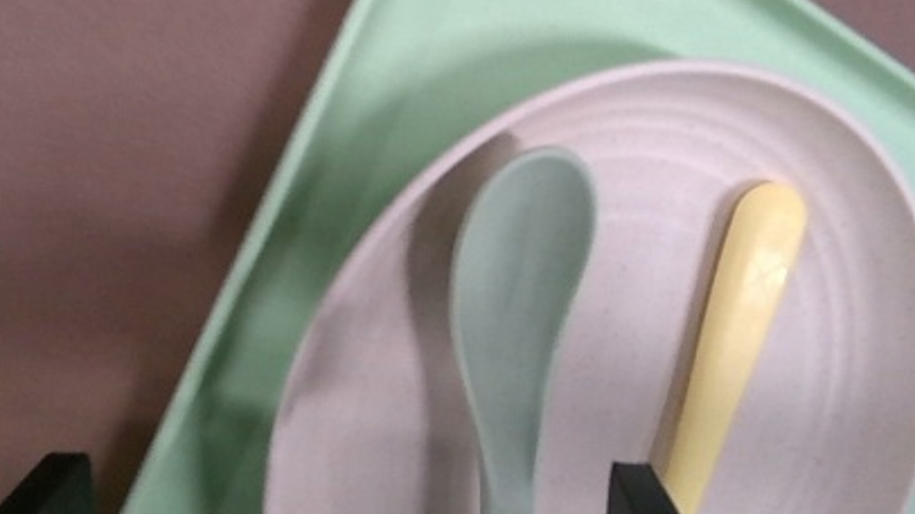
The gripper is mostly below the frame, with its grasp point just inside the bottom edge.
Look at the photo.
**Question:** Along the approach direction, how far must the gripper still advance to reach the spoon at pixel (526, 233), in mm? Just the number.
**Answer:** 45

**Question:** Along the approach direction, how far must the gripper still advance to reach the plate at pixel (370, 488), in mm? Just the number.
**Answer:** 50

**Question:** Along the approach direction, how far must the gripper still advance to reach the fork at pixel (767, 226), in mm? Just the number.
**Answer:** 73

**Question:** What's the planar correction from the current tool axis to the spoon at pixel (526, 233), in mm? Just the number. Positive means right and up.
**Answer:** (+38, +46)

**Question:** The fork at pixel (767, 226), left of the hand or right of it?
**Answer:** right

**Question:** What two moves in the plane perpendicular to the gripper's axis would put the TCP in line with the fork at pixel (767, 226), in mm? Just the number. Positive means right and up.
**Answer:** (+107, +44)

